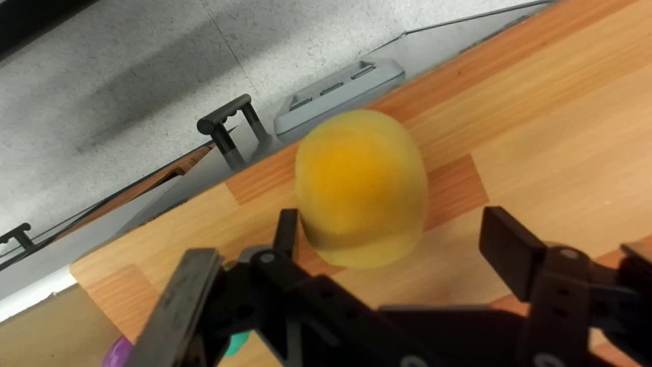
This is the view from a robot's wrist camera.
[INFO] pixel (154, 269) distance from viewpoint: 22 centimeters
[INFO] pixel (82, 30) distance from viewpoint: 72 centimeters
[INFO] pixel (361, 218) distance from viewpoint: 16 centimeters
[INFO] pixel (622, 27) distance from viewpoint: 17 centimeters
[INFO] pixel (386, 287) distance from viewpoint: 22 centimeters
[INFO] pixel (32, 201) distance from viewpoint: 83 centimeters
